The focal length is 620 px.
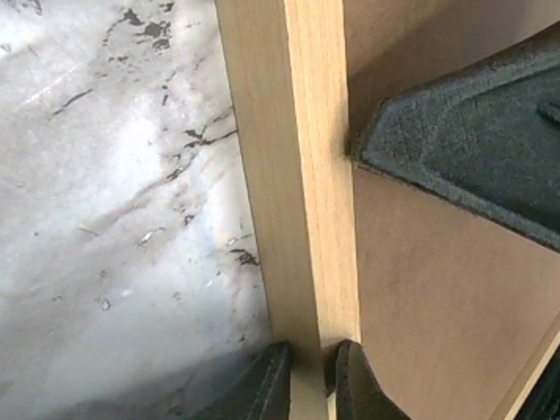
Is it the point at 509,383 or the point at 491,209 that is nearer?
the point at 491,209

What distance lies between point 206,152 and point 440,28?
0.253 feet

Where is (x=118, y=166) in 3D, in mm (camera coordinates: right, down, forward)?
(-25, -6, 100)

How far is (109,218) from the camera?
0.101m

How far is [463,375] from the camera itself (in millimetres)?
261

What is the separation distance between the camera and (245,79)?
0.111 meters

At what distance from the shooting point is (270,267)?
0.434ft

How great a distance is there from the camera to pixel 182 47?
104 mm

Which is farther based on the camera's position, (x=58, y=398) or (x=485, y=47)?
(x=485, y=47)

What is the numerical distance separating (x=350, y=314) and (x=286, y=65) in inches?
2.48

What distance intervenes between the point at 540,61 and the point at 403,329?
0.344 feet

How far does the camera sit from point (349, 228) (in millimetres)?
130

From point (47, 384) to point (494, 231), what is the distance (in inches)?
7.06

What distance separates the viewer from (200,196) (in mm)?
115

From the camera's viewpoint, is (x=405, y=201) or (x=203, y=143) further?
(x=405, y=201)

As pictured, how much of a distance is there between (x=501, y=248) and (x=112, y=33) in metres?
0.193

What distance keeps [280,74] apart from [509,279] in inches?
7.87

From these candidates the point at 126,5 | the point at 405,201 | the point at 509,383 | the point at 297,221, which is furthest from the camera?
the point at 509,383

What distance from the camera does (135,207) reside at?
0.105 metres

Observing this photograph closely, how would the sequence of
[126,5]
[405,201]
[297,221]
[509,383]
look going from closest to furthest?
[126,5]
[297,221]
[405,201]
[509,383]

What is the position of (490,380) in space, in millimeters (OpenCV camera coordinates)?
(108, 87, 299)

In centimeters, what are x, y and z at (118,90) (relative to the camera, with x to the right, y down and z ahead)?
(-2.4, -1.8, 9.6)

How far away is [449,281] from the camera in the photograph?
0.211 metres
